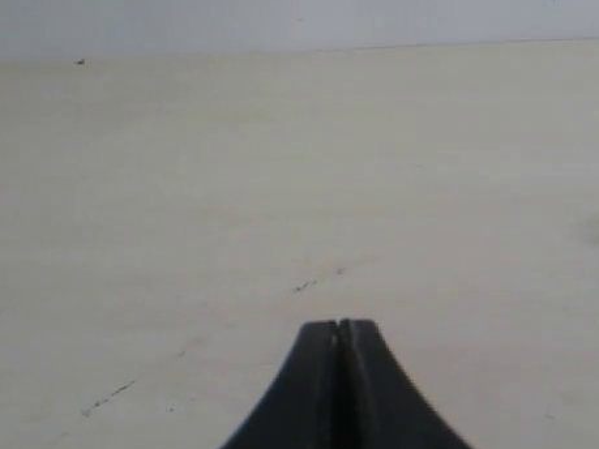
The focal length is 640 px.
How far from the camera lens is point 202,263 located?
0.415 m

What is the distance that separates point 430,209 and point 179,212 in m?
0.176

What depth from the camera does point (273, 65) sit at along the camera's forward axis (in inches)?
25.60

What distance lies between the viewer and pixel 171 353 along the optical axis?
35.8cm

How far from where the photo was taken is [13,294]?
405 millimetres

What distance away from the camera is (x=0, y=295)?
1.332 feet

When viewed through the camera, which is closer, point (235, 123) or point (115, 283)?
point (115, 283)

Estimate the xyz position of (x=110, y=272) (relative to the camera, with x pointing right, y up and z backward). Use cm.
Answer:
(-11.9, -3.0, -41.5)

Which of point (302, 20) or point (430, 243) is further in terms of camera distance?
point (302, 20)

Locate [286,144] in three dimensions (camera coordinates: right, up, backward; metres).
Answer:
(-0.011, 0.066, -0.525)

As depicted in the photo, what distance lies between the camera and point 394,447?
3.00 inches

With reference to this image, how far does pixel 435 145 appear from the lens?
507 millimetres

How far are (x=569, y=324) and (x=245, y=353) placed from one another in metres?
0.178

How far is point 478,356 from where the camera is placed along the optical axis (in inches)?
13.31

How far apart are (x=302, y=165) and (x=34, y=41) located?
14.36 inches

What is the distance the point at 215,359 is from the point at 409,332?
0.106 meters

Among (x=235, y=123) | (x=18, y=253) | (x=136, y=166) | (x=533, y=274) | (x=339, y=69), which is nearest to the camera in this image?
(x=533, y=274)

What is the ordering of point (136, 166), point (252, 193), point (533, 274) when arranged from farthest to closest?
point (136, 166) > point (252, 193) > point (533, 274)

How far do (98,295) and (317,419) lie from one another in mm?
339

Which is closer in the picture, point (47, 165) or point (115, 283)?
point (115, 283)

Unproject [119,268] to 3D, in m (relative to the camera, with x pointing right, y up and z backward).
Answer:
(-0.114, -0.028, -0.418)

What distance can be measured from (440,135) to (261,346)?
254 millimetres

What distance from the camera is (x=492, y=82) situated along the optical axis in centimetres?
58.7
